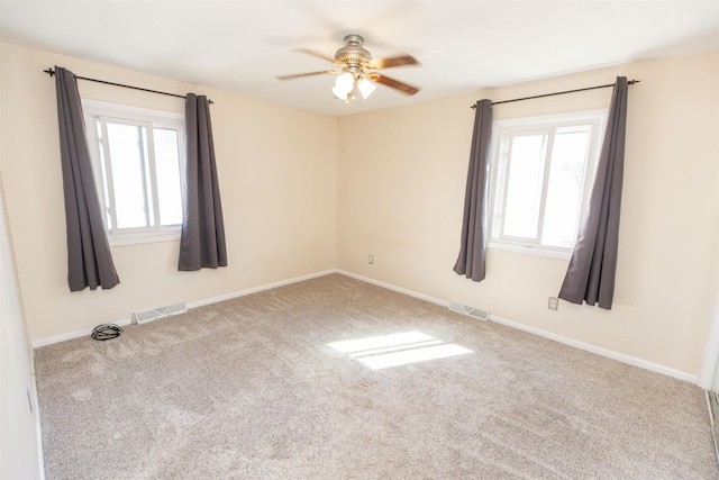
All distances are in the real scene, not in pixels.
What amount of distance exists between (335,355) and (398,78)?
2566 mm

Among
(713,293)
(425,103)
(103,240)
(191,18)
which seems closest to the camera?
(191,18)

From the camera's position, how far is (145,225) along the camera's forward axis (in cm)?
341

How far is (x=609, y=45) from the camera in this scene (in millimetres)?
2277

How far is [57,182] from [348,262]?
11.4 feet

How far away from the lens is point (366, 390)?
2336mm

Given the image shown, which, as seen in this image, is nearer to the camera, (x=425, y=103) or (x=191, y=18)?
(x=191, y=18)

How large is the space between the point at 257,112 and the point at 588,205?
3.66m

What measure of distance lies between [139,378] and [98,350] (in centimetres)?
71

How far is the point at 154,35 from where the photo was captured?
90.0 inches

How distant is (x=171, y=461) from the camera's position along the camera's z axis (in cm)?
173

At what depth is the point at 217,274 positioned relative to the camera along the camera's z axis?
395 cm

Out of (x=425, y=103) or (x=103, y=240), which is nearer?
(x=103, y=240)

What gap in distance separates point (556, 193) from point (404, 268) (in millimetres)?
1968

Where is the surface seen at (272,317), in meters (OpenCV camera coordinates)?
(-0.94, 0.84, 3.54)

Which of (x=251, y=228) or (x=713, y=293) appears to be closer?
(x=713, y=293)

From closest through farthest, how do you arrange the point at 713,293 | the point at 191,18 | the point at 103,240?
1. the point at 191,18
2. the point at 713,293
3. the point at 103,240

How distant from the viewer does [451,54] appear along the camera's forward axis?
2518mm

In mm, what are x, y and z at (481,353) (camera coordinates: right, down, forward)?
(1072, 998, 2883)

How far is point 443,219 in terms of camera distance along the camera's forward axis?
391 centimetres

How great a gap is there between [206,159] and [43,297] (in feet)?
6.11

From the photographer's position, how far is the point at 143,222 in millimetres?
3395

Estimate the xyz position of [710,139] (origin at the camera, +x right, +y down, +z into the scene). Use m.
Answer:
(2.51, -0.72, 2.34)
